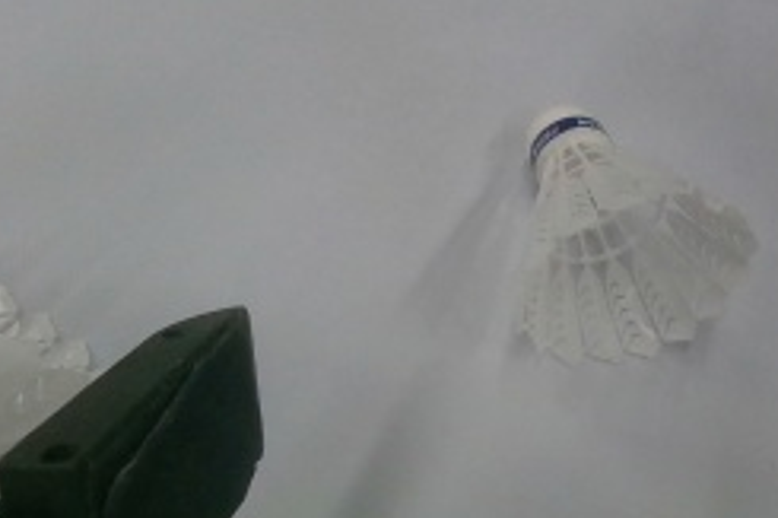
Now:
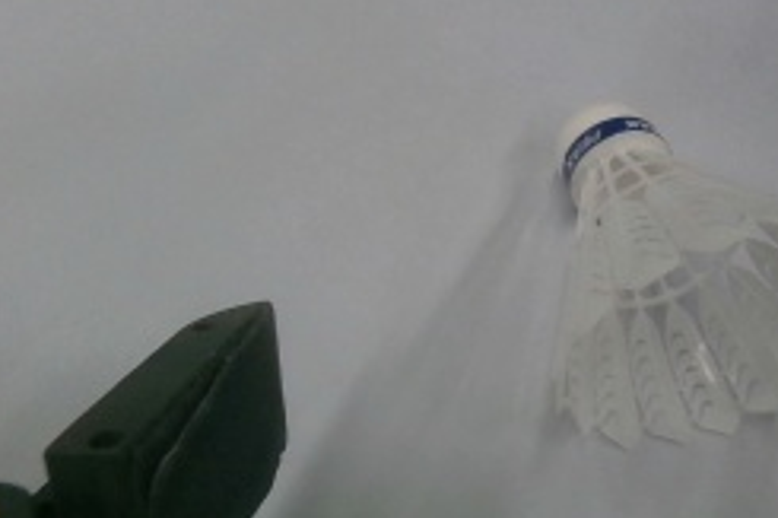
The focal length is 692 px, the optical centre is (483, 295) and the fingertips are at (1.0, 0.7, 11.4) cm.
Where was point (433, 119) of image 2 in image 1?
[430, 114]
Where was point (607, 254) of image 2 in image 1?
[551, 217]
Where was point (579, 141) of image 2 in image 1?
[542, 135]
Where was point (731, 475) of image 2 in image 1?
[650, 386]
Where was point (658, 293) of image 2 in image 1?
[601, 252]
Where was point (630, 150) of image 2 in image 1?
[580, 142]
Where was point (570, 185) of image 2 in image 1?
[535, 169]
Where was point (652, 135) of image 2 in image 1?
[598, 130]
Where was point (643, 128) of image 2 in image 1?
[591, 126]
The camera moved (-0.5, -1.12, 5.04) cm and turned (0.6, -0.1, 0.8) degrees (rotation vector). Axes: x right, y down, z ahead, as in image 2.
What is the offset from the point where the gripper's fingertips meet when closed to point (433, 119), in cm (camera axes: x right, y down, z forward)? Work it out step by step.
Match in image 1: (430, 114)
Lens distortion: small
Corrected for the turn = (430, 114) rotated by (-0.6, 0.1, -0.8) degrees = (429, 122)
Shift in x = 429 − 433 = -4 px, too small to triangulate
Depth by eye ≈ 18.4 cm
Right of the camera = (x − centre x) × depth / focal length = (433 − 483) × 18.4 / 692 = -1.3 cm
Down from the camera = (y − centre y) × depth / focal length = (119 − 295) × 18.4 / 692 = -4.7 cm
Offset = (right, down, depth) − fingertips = (-1.3, -4.7, 18.4) − (1.0, 0.7, 11.4) = (-2.3, -5.4, 7.0) cm
Would closing now pinch that exact spot? no
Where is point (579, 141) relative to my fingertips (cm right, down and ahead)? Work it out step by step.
Match in image 1: (542, 135)
Lens distortion: small
Corrected for the turn = (542, 135) rotated by (-0.6, 0.1, -0.8) degrees = (541, 142)
Shift in x = 541 − 579 = -38 px
Pixels from centre = 541 − 483 = 58 px
Depth = (focal length × move right − pixels from centre × move ahead) / shift = (692 × (-0.5) − 58 × 5.04) / (-38) = (-346 − 292.32) / (-38) = -638.32 / (-38) = 16.8 cm
Right of the camera = (x − centre x) × depth / focal length = (579 − 483) × 16.8 / 692 = 2.3 cm
Down from the camera = (y − centre y) × depth / focal length = (141 − 295) × 16.8 / 692 = -3.7 cm
Offset = (right, down, depth) − fingertips = (2.3, -3.7, 16.8) − (1.0, 0.7, 11.4) = (1.3, -4.4, 5.4) cm
Would closing now pinch that exact spot? no
